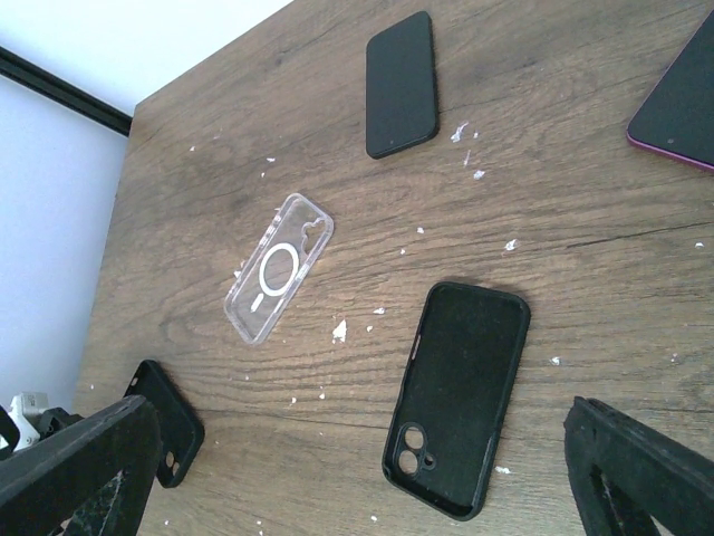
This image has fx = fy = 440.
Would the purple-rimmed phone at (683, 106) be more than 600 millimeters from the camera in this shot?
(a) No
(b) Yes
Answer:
(a) No
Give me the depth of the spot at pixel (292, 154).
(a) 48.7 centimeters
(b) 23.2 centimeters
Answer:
(a) 48.7 centimeters
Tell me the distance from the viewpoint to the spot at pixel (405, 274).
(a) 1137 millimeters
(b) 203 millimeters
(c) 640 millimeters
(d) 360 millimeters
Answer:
(d) 360 millimeters
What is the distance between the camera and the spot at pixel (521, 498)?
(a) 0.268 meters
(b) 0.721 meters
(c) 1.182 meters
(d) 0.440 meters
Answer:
(a) 0.268 meters
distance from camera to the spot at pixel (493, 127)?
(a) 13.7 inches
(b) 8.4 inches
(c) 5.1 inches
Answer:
(a) 13.7 inches
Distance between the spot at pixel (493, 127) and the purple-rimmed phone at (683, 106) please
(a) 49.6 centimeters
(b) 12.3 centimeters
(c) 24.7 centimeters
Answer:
(b) 12.3 centimeters
